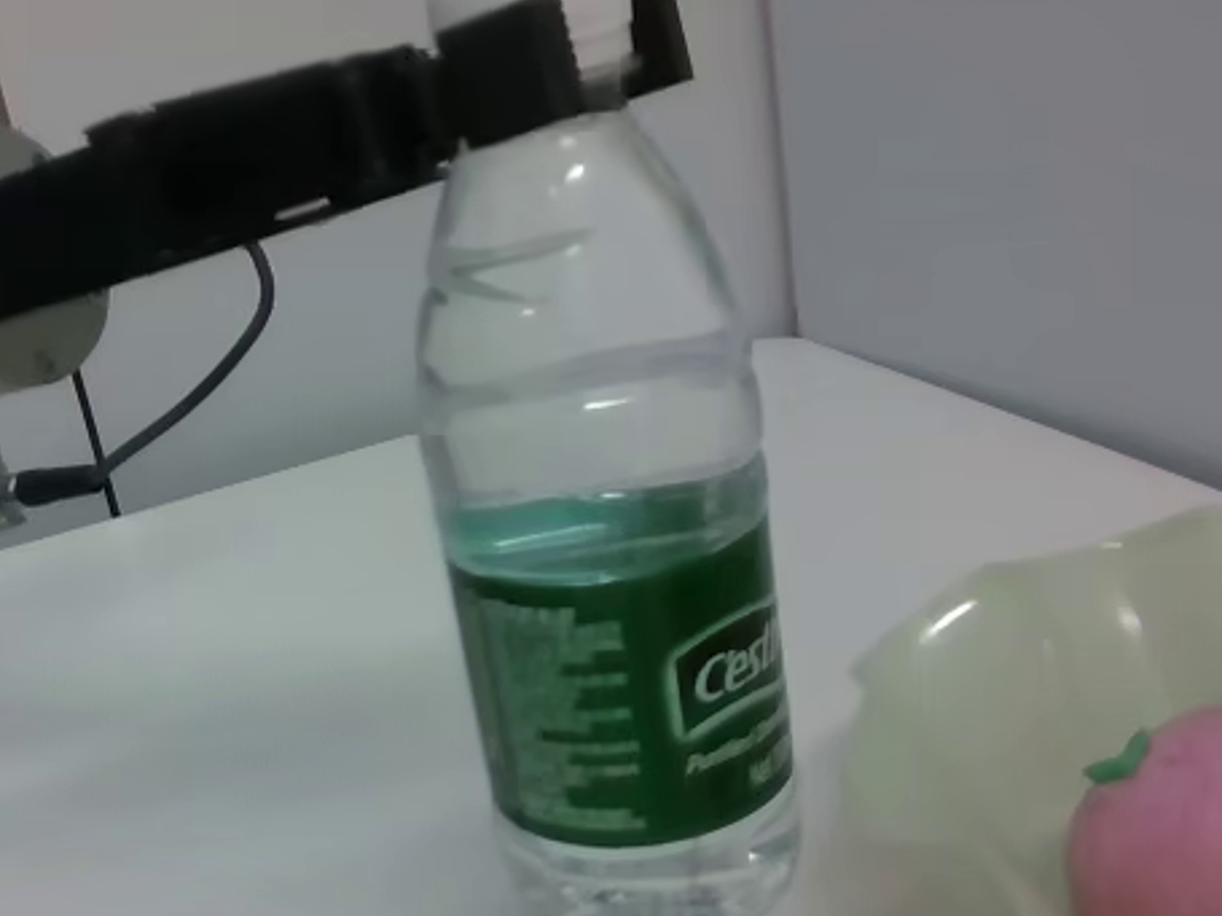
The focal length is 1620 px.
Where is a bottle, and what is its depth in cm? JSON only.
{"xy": [592, 406], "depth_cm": 27.4}
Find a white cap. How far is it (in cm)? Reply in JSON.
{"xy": [592, 14], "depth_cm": 26.4}
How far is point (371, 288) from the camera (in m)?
0.792
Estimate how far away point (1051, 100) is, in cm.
61.8
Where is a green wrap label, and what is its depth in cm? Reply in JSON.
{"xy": [627, 694], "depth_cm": 28.9}
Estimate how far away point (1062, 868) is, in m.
0.380
